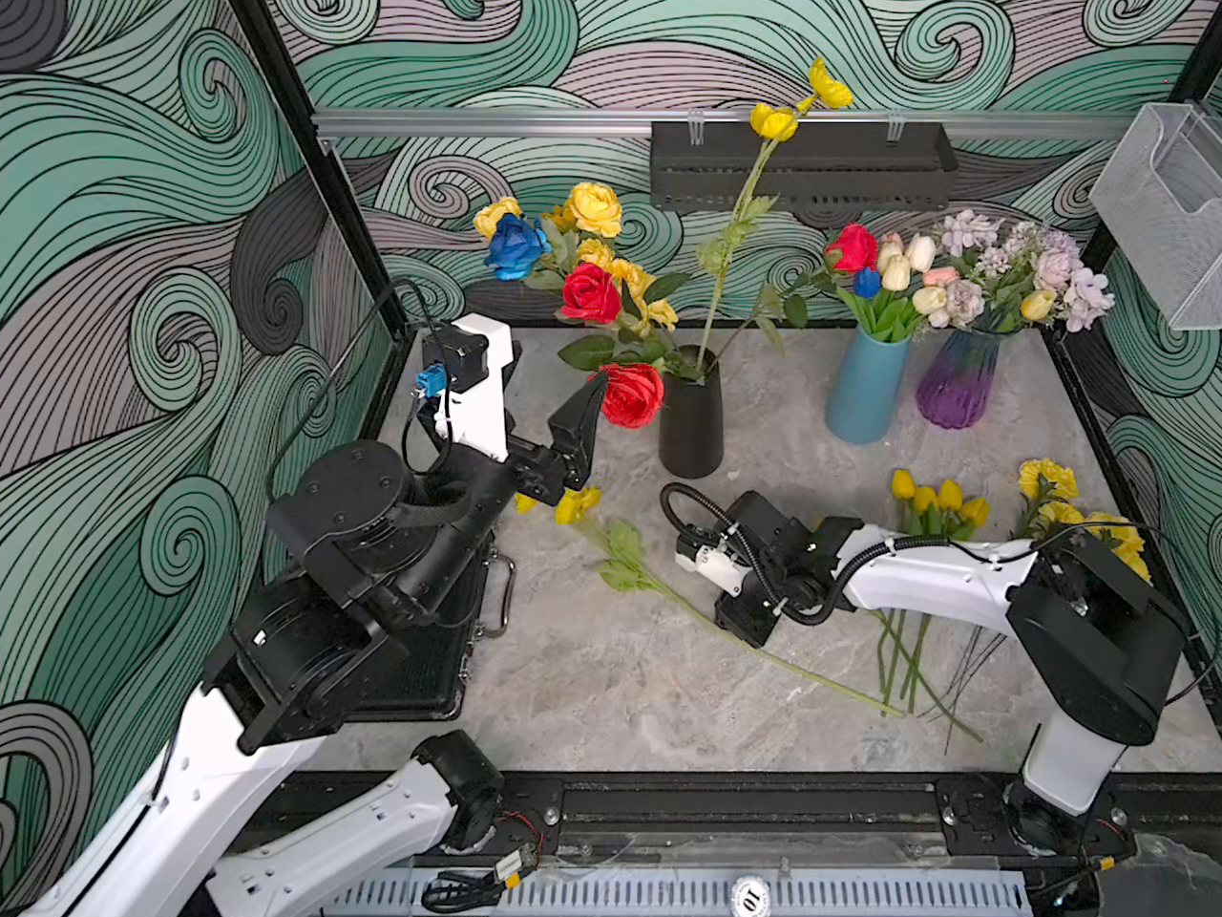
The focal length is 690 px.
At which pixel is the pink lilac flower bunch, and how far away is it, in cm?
(1010, 271), 90.6 cm
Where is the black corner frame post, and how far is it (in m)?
(1085, 270), 0.875 m
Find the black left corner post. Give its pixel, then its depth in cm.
(350, 226), 108.7 cm
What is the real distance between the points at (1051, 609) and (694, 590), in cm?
53.1
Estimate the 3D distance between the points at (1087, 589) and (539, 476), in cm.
41.5
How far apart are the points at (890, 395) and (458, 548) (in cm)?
72.6
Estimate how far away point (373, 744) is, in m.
0.80
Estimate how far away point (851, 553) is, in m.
0.62
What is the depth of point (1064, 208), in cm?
110.6
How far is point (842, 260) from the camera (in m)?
0.75
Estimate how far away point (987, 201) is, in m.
1.10
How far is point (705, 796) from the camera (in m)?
0.77
